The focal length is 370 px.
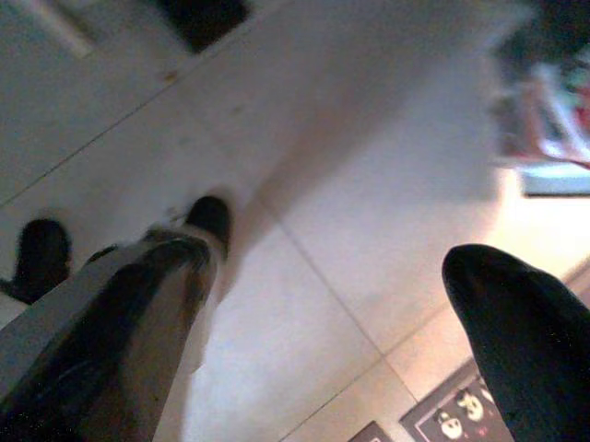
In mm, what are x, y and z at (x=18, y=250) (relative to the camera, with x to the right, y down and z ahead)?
(-415, 50, 559)

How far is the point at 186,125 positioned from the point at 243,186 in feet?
0.41

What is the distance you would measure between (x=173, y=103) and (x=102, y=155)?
0.13 metres

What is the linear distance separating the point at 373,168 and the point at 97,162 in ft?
1.40

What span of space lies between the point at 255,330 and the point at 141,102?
15.74 inches

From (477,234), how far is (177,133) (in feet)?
1.73

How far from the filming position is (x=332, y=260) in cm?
62.9

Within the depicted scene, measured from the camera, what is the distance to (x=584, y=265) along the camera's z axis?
69.2 centimetres

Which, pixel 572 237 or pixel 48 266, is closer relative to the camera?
pixel 48 266

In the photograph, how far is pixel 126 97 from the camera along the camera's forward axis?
547 mm

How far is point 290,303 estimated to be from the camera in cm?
62.7

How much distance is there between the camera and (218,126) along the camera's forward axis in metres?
0.57

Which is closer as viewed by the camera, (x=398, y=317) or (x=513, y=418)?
(x=513, y=418)

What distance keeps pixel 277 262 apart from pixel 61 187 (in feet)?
1.14

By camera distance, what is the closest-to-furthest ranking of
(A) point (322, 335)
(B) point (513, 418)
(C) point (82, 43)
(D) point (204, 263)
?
1. (B) point (513, 418)
2. (D) point (204, 263)
3. (C) point (82, 43)
4. (A) point (322, 335)

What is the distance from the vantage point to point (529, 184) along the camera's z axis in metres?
0.65

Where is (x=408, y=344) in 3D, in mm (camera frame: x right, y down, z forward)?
(202, 227, 662)

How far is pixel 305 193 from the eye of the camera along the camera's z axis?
0.60m

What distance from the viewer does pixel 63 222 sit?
56.2cm

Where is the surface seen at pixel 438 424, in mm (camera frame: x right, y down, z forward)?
(258, 374, 671)

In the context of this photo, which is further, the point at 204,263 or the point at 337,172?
the point at 337,172

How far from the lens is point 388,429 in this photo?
0.67 meters

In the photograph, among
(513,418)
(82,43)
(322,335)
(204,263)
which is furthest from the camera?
(322,335)
